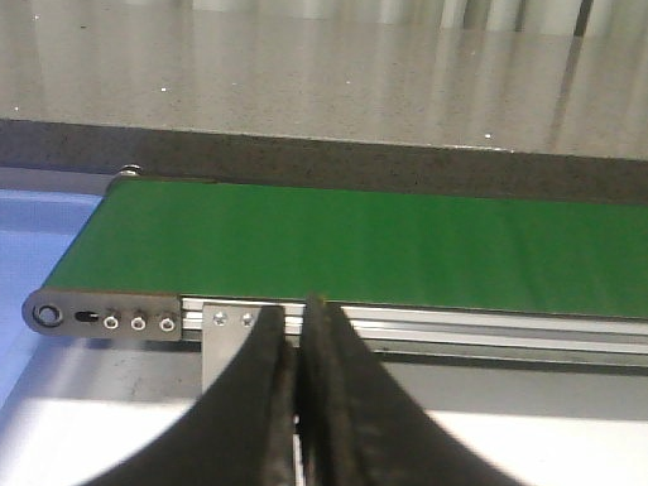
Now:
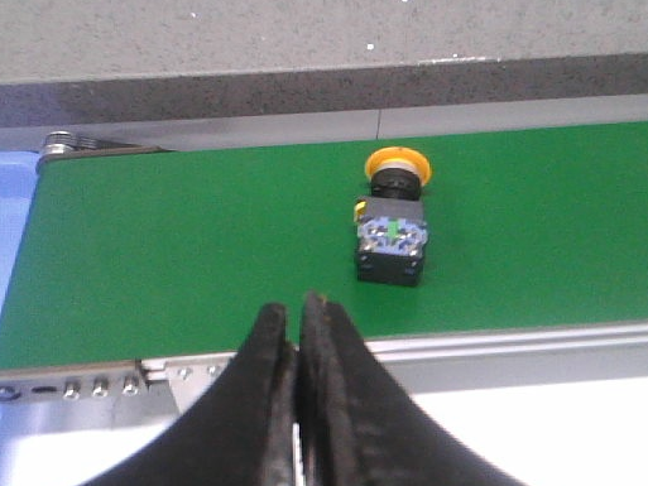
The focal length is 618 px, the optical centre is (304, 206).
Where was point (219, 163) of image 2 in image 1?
[266, 193]
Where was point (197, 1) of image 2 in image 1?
[260, 102]
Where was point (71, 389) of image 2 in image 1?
[112, 316]
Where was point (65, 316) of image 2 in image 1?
[118, 263]
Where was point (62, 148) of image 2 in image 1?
[134, 174]
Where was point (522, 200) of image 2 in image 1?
[536, 238]
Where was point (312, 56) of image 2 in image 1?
[353, 135]
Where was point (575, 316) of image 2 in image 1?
[589, 311]
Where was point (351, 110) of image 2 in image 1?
[383, 186]
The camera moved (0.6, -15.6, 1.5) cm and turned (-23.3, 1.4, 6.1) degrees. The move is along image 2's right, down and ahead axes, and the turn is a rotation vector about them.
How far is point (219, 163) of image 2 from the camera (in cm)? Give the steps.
In image 1: (266, 193)
Lens distortion: small
Corrected for the turn = (266, 193) rotated by (23.3, -1.4, -6.1) degrees = (230, -70)
Disparity in y = -70 − 163 = -233 px
Pixels from centre = -70 − 206 = -276 px
Depth = (focal length × move down − pixels from centre × move ahead) ÷ disparity = (618 × (-15.6) − (-276) × 1.5) ÷ (-233) = (-9640.8 − (-414)) ÷ (-233) = -9226.8 ÷ (-233) = 39.6 cm
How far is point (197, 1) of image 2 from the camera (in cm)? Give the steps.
In image 1: (260, 102)
Lens distortion: small
Corrected for the turn = (260, 102) rotated by (23.3, -1.4, -6.1) degrees = (208, -186)
Disparity in y = -186 − 1 = -187 px
Pixels from centre = -186 − 206 = -392 px
Depth = (focal length × move down − pixels from centre × move ahead) ÷ disparity = (618 × (-15.6) − (-392) × 1.5) ÷ (-187) = (-9640.8 − (-588)) ÷ (-187) = -9052.8 ÷ (-187) = 48.4 cm
